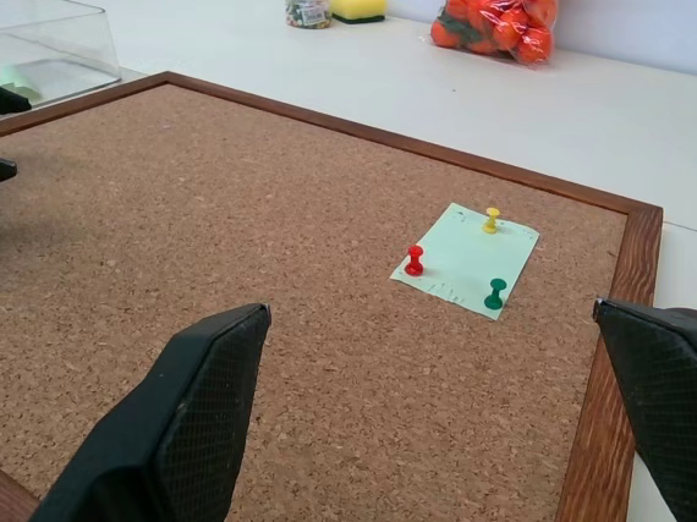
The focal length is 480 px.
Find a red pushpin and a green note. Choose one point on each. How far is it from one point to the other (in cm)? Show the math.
Red pushpin: at (413, 268), depth ≈ 21.2 cm
Green note: at (462, 258), depth ≈ 22.2 cm
Offset across the image ≈ 2.4 cm
Depth offset = 22.2 − 21.2 = 1.0 cm
Straight-line distance = √(offset across the image² + depth offset²) = √(2.4² + 1.0²) = 2.6 cm
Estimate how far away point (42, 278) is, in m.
0.20
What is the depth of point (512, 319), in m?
0.19
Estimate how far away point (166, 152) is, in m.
0.29
